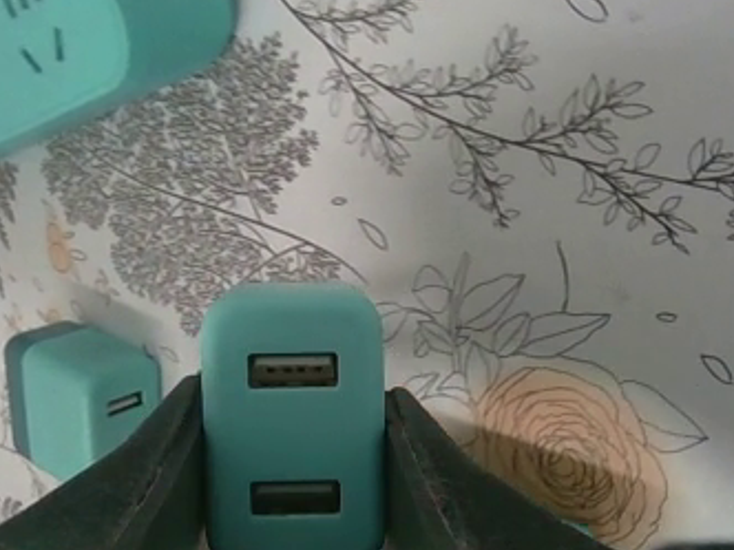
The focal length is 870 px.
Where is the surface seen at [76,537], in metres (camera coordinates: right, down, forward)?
(-0.027, 0.025, 0.079)

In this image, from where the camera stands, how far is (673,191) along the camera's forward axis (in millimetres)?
140

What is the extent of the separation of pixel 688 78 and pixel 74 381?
6.76 inches

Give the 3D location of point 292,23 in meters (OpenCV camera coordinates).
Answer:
(-0.016, -0.054, 0.186)

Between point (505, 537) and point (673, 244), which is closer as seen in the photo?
point (505, 537)

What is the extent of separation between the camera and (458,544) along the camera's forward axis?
0.260ft

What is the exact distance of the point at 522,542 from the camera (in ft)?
0.265

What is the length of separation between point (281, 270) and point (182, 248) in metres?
0.038

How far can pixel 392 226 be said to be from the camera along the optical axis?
0.589 ft

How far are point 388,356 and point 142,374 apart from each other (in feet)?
0.286

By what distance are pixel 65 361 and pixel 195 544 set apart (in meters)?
0.156

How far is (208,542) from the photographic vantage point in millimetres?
109

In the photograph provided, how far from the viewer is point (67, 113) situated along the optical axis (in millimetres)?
201

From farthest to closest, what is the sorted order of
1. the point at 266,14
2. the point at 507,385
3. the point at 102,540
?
the point at 266,14 → the point at 507,385 → the point at 102,540

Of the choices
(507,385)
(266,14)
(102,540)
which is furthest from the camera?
(266,14)

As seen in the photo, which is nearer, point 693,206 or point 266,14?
point 693,206

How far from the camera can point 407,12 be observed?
6.55 inches

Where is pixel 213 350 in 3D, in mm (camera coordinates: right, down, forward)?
(-22, 11, 121)

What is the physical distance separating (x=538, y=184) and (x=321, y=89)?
0.055 metres

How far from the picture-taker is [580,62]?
0.479ft

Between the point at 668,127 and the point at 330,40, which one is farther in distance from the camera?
the point at 330,40

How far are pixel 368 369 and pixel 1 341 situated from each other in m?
0.239

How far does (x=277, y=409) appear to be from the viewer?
4.74 inches
